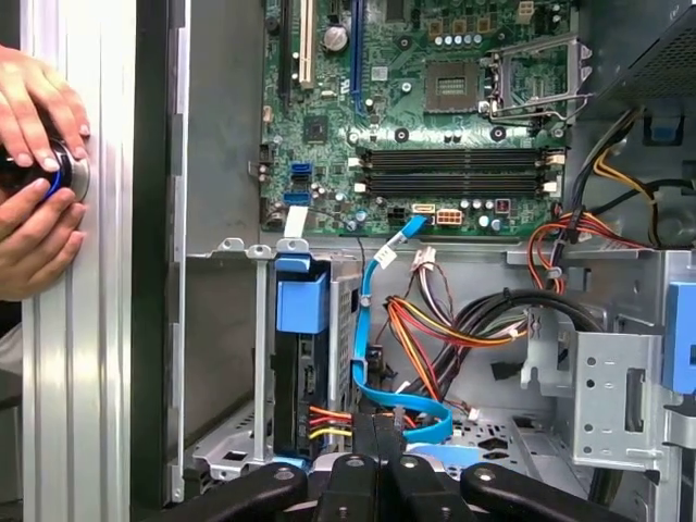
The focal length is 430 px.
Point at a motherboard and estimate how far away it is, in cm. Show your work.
Position in the image: (429, 108)
Endpoints: (263, 119), (569, 119)
Size in the image = 569 - 263 = 306 px
True size ≈ 23.8 cm
Distance = focal length × true size / size in the image = 430 × 23.8 / 306 = 33.4 cm
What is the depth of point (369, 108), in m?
0.346
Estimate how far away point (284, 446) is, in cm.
22.8
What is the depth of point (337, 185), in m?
0.358
